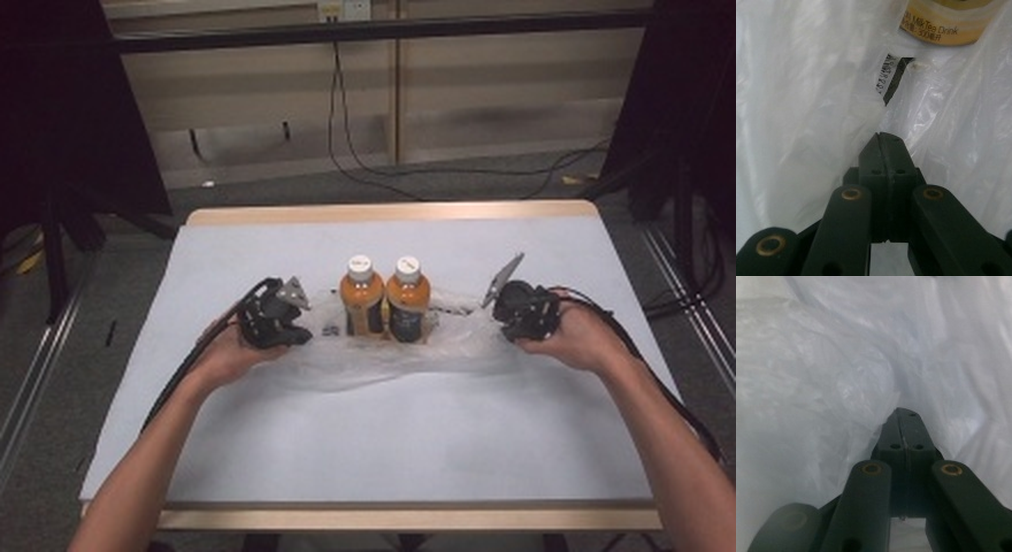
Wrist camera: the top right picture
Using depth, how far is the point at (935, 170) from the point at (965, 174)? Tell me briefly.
approx 0.5 inches
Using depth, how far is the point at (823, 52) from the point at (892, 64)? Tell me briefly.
approx 1.4 inches
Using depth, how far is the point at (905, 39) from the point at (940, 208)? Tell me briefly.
approx 3.9 inches
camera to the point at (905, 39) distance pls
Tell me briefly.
Somewhere near 5.3 inches.
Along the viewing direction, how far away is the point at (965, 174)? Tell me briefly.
About 4.6 inches from the camera.
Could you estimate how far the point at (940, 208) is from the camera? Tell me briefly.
About 2.6 inches.
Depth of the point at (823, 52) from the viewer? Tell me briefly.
Maybe 5.1 inches.
